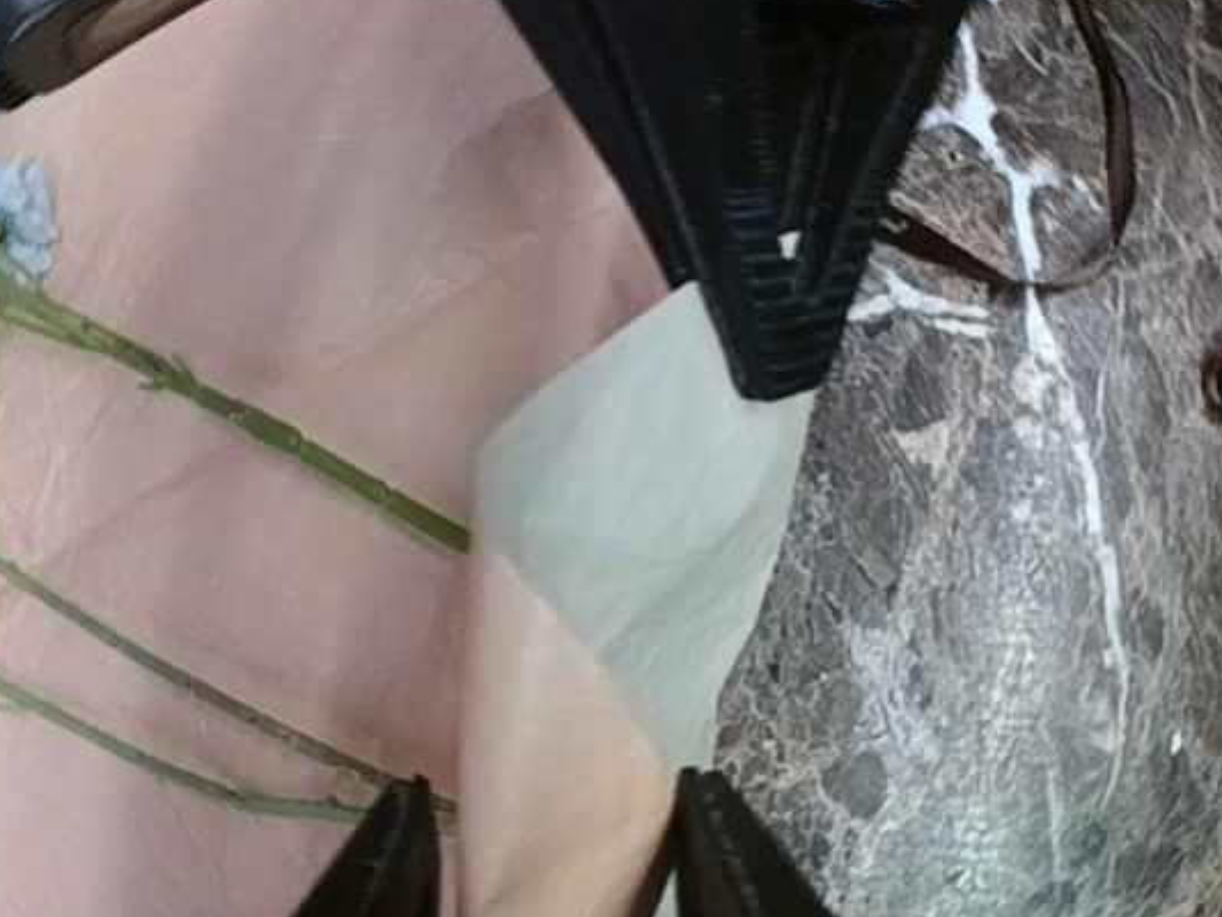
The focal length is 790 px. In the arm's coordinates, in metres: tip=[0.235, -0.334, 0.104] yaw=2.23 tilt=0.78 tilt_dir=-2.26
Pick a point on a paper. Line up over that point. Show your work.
Paper: at (636, 482)
Spot straight below the gripper: (556, 809)
Error right in the picture ≈ 0.011 m
Error up in the picture ≈ 0.046 m
Picture right, in the arm's axes = (cos(yaw), sin(yaw)) = (cos(2.23), sin(2.23)) = (-0.612, 0.790)
Picture up, in the arm's axes = (-sin(yaw), cos(yaw)) = (-0.790, -0.612)
Move = error right × picture right + error up × picture up = 0.011 × (-0.612, 0.790) + 0.046 × (-0.790, -0.612) = (-0.043, -0.019) m
New position = tip + move = (0.235, -0.334) + (-0.043, -0.019) = (0.192, -0.353) m
Length of the move = √((-0.043)² + (-0.019)²) = 0.047 m
Lined up already (within 0.02 m)? 0.047 ≥ 0.02, so no
